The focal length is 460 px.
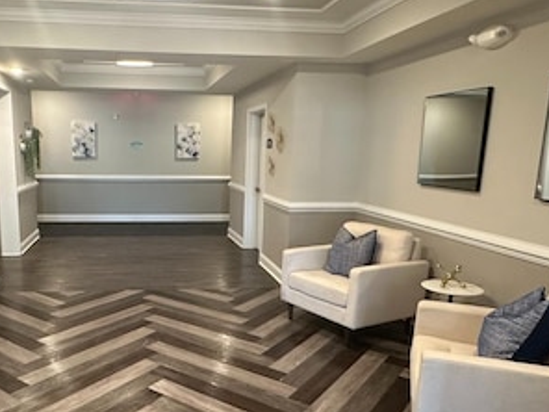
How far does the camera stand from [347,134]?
501 centimetres

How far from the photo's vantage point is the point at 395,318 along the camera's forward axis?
3.75 metres

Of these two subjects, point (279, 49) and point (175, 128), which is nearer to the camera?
point (279, 49)

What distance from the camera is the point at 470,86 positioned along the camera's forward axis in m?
3.75

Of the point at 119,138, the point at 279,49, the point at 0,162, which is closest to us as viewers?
the point at 279,49

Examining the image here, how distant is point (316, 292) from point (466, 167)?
140 centimetres

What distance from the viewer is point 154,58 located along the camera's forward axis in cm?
449

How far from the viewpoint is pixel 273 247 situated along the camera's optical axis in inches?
215

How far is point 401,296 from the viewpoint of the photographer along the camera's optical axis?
12.3 feet

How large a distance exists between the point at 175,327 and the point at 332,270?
55.1 inches

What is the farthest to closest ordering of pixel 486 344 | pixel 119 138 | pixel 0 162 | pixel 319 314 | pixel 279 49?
pixel 119 138 > pixel 0 162 > pixel 279 49 > pixel 319 314 > pixel 486 344

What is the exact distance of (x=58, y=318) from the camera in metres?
3.60

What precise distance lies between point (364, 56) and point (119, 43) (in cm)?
221

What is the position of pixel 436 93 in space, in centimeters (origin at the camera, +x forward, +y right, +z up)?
(407, 121, 86)

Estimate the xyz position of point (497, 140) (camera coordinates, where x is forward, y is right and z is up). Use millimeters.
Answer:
(3476, 1418, 411)

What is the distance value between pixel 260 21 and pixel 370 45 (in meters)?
0.96

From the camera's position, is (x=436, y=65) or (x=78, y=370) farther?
(x=436, y=65)

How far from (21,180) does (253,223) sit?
11.0 feet

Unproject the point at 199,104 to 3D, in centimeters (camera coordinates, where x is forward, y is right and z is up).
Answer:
(880, -151, 187)

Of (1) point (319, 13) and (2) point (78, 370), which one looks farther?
(1) point (319, 13)

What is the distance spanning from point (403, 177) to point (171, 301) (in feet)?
7.82

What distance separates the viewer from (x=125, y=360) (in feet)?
9.74

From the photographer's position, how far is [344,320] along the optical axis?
351cm
